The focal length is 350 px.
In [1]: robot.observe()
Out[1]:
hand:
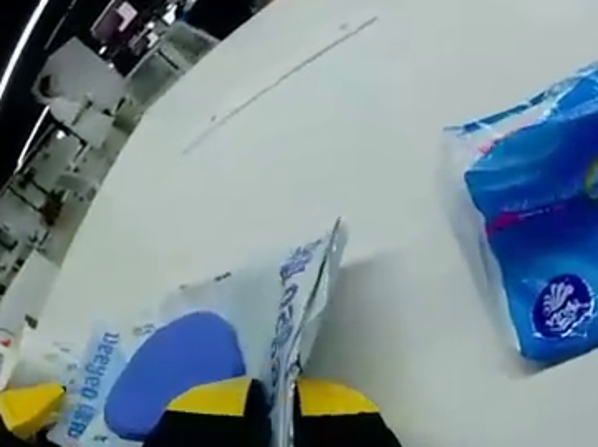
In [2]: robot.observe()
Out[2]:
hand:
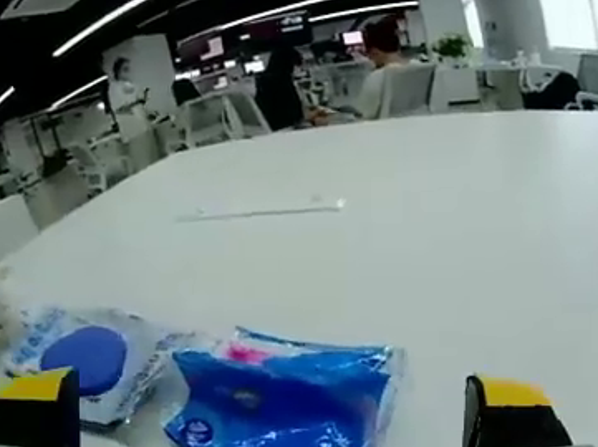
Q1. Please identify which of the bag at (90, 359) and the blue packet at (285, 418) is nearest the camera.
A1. the blue packet

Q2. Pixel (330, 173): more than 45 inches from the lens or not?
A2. no

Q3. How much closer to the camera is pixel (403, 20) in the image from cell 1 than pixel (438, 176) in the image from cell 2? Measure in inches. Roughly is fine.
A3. 9 inches

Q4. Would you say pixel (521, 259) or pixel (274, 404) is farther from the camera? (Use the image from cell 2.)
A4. pixel (521, 259)

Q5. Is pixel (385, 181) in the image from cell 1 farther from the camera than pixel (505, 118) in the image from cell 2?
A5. no

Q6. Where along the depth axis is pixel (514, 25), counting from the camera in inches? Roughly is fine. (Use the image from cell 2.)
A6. ~143 inches

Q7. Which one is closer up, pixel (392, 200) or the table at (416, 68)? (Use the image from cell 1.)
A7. pixel (392, 200)

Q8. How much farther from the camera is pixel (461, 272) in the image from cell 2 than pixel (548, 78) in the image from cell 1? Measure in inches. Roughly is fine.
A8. 6 inches

